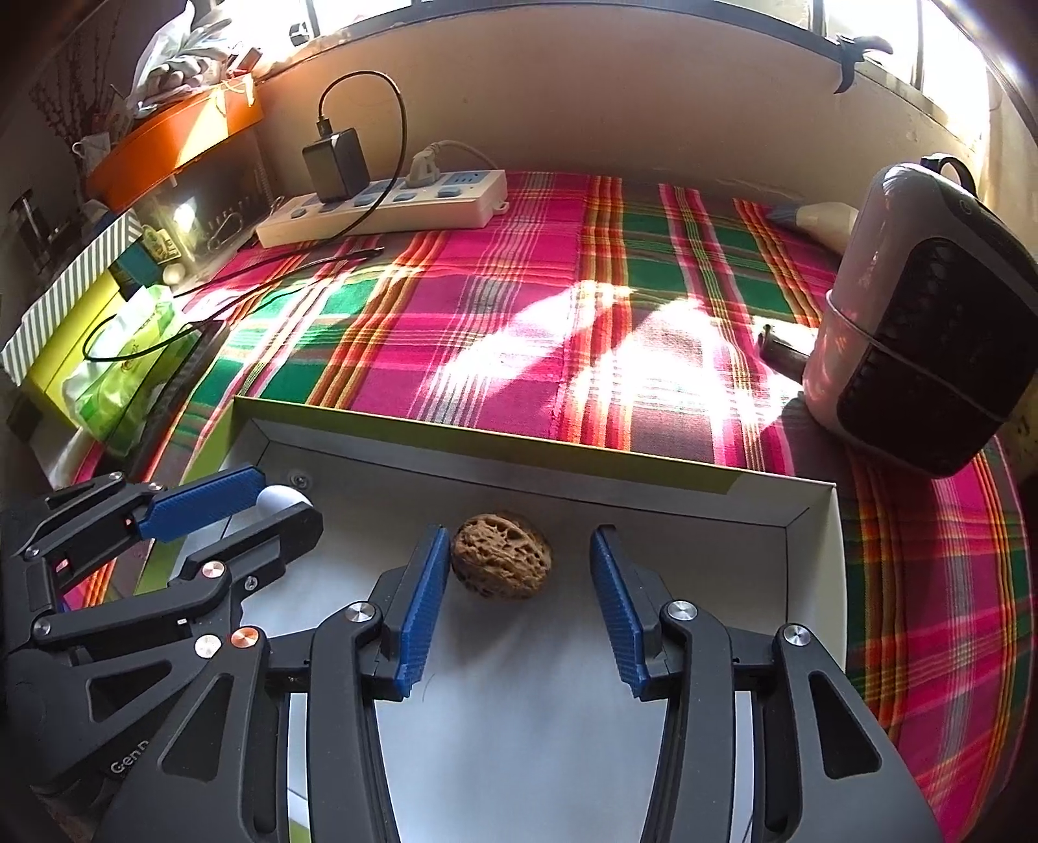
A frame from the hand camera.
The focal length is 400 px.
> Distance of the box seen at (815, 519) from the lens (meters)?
0.107 m
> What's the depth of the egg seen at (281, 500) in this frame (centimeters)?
12.8 cm
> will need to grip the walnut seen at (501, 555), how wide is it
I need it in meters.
0.030 m
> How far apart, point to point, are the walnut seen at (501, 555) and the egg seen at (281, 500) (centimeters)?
8.5 cm
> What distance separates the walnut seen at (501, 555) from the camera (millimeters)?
110 mm
